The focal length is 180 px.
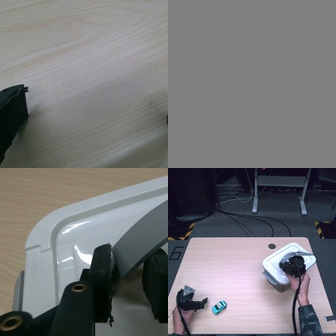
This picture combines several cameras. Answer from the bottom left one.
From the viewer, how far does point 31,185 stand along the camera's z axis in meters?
0.444

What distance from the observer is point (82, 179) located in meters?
0.408

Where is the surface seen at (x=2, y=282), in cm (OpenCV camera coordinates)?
(-12.8, 4.8, 30.9)

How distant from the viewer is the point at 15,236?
1.182ft

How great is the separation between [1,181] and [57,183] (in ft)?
0.541

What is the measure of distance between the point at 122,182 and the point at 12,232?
241mm

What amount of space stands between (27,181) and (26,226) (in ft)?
0.504

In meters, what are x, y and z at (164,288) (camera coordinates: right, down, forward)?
(0.033, 0.015, 0.069)

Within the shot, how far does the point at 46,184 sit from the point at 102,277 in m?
0.403

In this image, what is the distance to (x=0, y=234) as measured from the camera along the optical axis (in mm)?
375

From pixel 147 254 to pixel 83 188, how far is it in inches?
13.11

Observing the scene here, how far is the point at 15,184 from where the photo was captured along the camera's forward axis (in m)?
0.463

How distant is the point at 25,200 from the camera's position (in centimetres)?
41.6

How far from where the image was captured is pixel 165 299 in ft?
0.232

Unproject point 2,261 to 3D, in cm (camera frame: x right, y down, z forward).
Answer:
(-13.7, 1.7, 33.3)

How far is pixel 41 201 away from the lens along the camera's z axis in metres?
0.399

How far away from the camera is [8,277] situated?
31.1 cm
